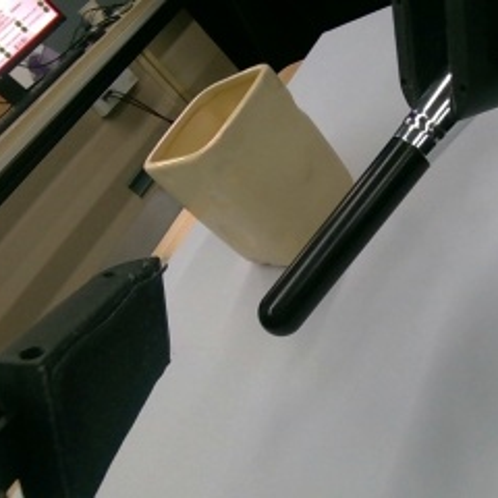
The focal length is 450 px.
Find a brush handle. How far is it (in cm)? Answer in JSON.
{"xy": [341, 239], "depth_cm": 15.4}
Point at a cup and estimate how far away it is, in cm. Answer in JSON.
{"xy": [245, 162], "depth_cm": 25.4}
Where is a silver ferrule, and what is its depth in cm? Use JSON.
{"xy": [428, 121], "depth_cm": 15.2}
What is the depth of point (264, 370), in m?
0.277
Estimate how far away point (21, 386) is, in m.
0.060
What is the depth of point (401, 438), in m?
0.200
